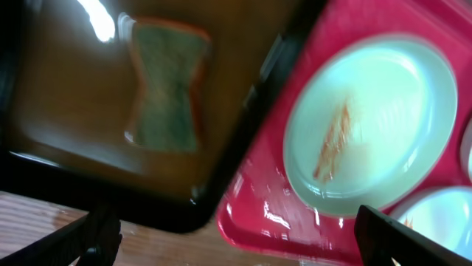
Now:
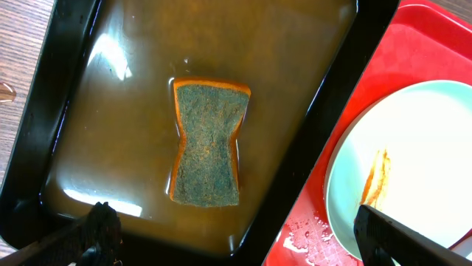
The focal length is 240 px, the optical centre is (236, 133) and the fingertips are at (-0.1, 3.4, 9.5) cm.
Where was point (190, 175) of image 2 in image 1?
[148, 119]
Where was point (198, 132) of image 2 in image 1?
[156, 77]
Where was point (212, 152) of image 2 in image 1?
[170, 98]
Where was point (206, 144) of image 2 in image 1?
[164, 89]
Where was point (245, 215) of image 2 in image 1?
[207, 161]
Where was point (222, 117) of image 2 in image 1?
[180, 62]
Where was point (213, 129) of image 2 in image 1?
[171, 75]
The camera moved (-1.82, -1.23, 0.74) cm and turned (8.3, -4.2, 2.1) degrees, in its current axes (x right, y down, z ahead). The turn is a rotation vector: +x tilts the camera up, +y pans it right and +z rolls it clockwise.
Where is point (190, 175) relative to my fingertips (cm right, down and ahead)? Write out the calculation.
In image 1: (148, 119)
Lens distortion: small
Corrected for the turn = (148, 119) rotated by (-8.3, 4.2, -2.1) degrees = (167, 157)
Disparity in x = 167 - 190 = -23 px
Pixels from centre = 167 - 236 = -69 px
Depth = (focal length × move right - pixels from centre × move ahead) / disparity = (240 × (-1.82) - (-69) × 0.74) / (-23) = (-436.8 - (-51.06)) / (-23) = -385.74 / (-23) = 16.8 cm
Right of the camera = (x - centre x) × depth / focal length = (190 - 236) × 16.8 / 240 = -3.2 cm
Down from the camera = (y - centre y) × depth / focal length = (175 - 133) × 16.8 / 240 = 2.9 cm
From the fingertips = (right, down, depth) - fingertips = (-3.2, 2.9, 16.8) - (-0.1, 3.4, 9.5) = (-3.1, -0.5, 7.3) cm
Would closing now pinch that exact spot? no
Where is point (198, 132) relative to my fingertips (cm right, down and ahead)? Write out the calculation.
In image 1: (156, 77)
Lens distortion: small
Corrected for the turn = (156, 77) rotated by (-8.3, 4.2, -2.1) degrees = (175, 116)
Disparity in x = 175 - 198 = -23 px
Pixels from centre = 175 - 236 = -61 px
Depth = (focal length × move right - pixels from centre × move ahead) / disparity = (240 × (-1.82) - (-61) × 0.74) / (-23) = (-436.8 - (-45.14)) / (-23) = -391.66 / (-23) = 17.0 cm
Right of the camera = (x - centre x) × depth / focal length = (198 - 236) × 17.0 / 240 = -2.7 cm
Down from the camera = (y - centre y) × depth / focal length = (132 - 133) × 17.0 / 240 = -0.1 cm
From the fingertips = (right, down, depth) - fingertips = (-2.7, -0.1, 17.0) - (-0.1, 3.4, 9.5) = (-2.6, -3.5, 7.5) cm
Would closing now pinch that exact spot? no
